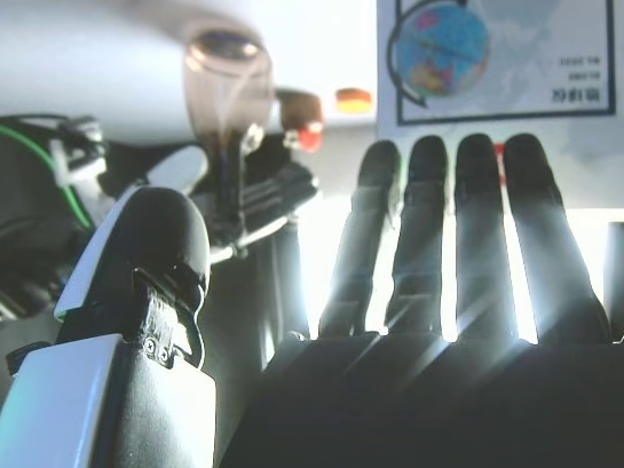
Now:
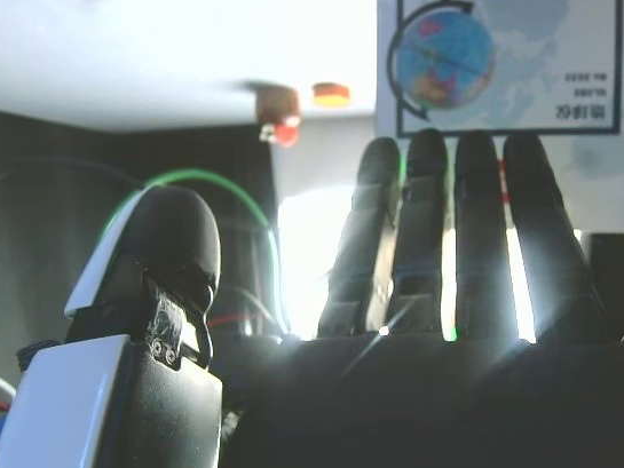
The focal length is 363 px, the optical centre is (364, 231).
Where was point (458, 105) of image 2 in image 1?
[456, 92]
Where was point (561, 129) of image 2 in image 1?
[557, 112]
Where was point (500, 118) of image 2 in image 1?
[497, 103]
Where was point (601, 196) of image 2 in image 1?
[600, 175]
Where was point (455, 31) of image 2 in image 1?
[450, 22]
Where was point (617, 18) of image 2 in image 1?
[608, 4]
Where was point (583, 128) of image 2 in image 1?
[579, 110]
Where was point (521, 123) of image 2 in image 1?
[518, 107]
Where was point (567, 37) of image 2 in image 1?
[559, 23]
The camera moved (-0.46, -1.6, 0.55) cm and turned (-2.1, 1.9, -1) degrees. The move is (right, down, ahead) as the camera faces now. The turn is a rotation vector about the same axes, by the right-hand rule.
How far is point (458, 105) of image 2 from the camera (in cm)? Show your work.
Match in image 1: (456, 92)
Lens distortion: small
Without the rotation = (456, 92) rotated by (2.1, -1.9, 1) degrees = (447, 79)
Shift in y = 79 − 105 = -26 px
Pixels from centre = 79 − 231 = -152 px
Depth = (focal length × move down − pixels from centre × move ahead) ÷ shift = (363 × (-1.6) − (-152) × 0.55) ÷ (-26) = (-580.8 − (-83.6)) ÷ (-26) = -497.2 ÷ (-26) = 19.1 cm
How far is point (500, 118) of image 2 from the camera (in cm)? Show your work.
Match in image 1: (497, 103)
Lens distortion: small
Without the rotation = (497, 103) rotated by (2.1, -1.9, 1) degrees = (488, 92)
Shift in y = 92 − 118 = -26 px
Pixels from centre = 92 − 231 = -139 px
Depth = (focal length × move down − pixels from centre × move ahead) ÷ shift = (363 × (-1.6) − (-139) × 0.55) ÷ (-26) = (-580.8 − (-76.45)) ÷ (-26) = -504.35 ÷ (-26) = 19.4 cm
